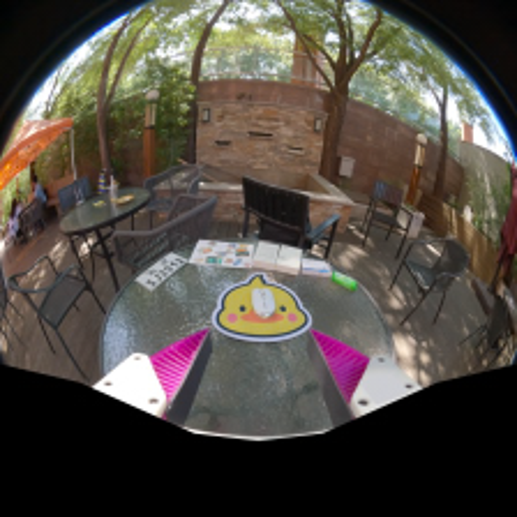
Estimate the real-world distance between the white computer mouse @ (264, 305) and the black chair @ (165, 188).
The real-world distance between the white computer mouse @ (264, 305) and the black chair @ (165, 188) is approximately 231.3 centimeters.

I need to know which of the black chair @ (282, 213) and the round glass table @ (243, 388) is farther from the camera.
Of the black chair @ (282, 213) and the round glass table @ (243, 388), the one with the larger depth is the black chair.

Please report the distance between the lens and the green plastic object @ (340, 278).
Measured from the camera, the green plastic object @ (340, 278) is 61.6 centimeters away.

